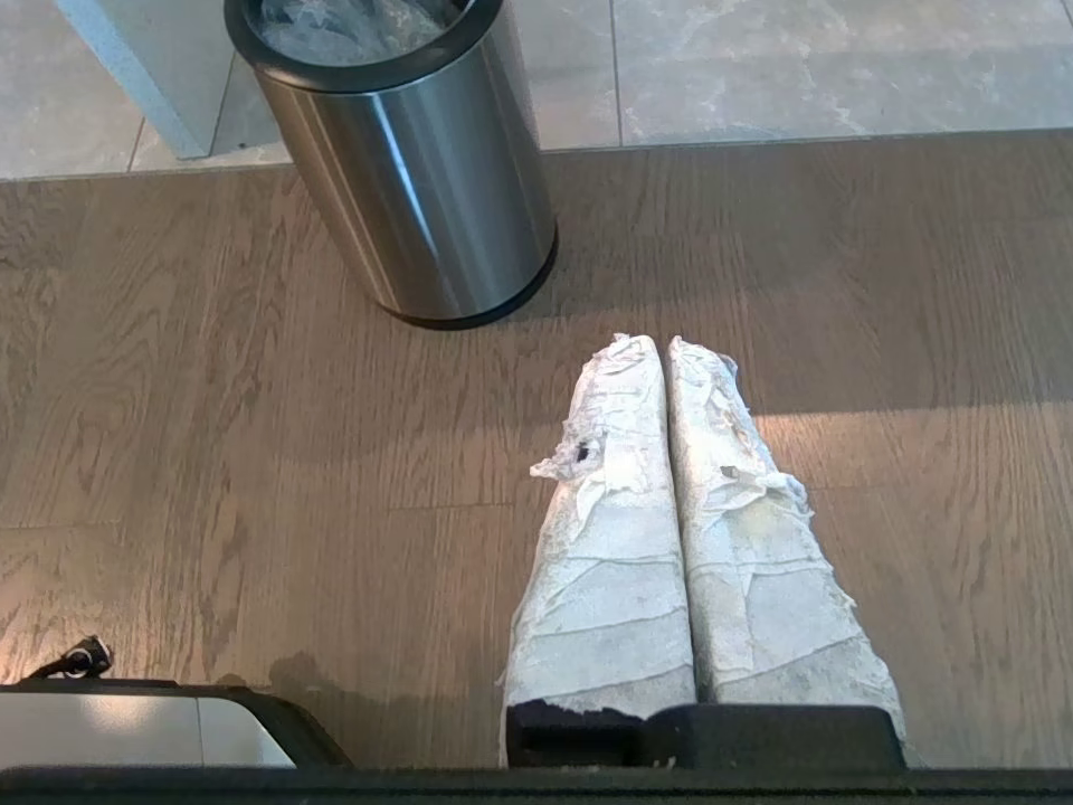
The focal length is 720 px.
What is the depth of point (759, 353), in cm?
76.9
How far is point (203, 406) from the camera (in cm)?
75.3
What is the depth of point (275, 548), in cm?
69.0
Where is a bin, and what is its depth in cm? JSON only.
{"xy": [416, 168], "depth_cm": 57.5}
